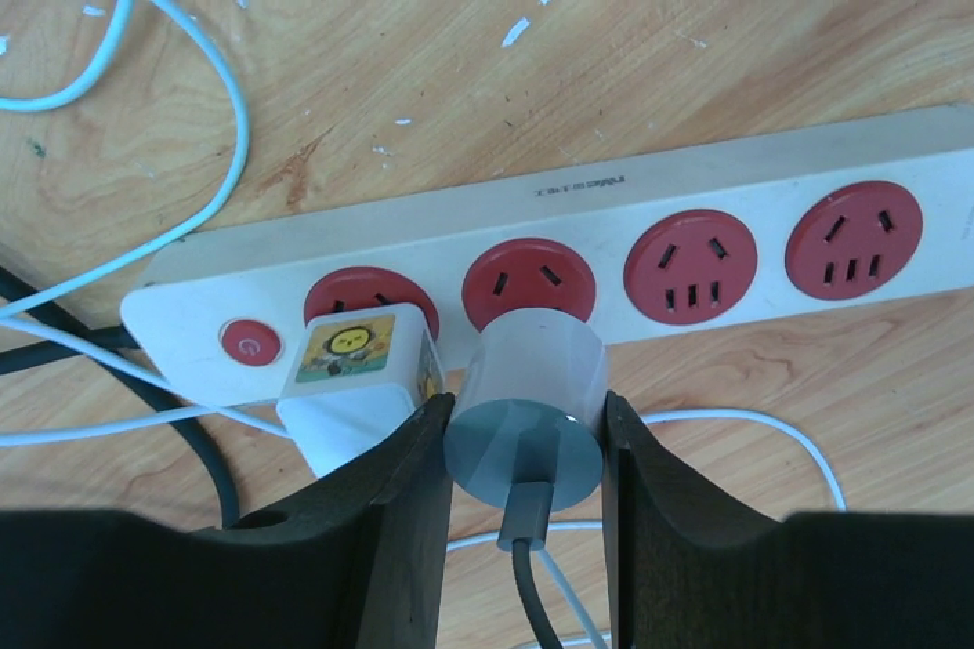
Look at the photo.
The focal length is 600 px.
1. How far should the jaws open to grab the red switch?
Around 1.6 cm
2. what depth is the red switch at
Around 16.6 cm
3. Work out how far the white power strip is from the camera's viewpoint.
Around 15.5 cm
